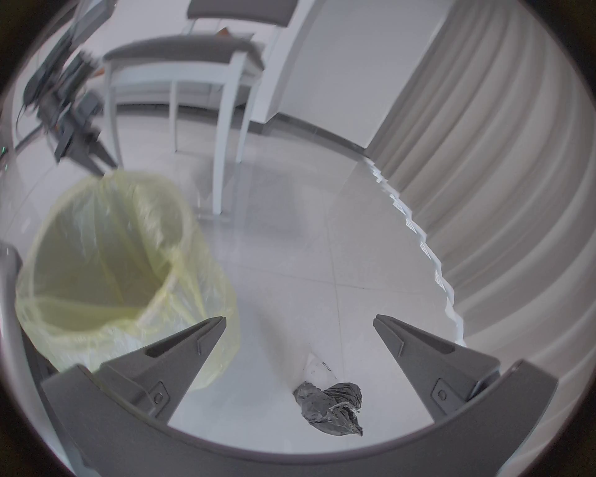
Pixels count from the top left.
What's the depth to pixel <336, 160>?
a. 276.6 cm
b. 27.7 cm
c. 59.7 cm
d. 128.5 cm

d. 128.5 cm

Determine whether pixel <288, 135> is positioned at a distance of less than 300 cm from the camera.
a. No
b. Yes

b. Yes

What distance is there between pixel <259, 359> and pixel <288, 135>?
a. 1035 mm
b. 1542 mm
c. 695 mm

b. 1542 mm

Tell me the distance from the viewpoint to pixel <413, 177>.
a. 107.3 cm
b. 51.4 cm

a. 107.3 cm

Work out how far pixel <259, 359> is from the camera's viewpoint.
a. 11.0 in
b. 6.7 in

a. 11.0 in

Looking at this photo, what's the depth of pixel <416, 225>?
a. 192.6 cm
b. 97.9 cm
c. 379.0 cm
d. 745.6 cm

b. 97.9 cm

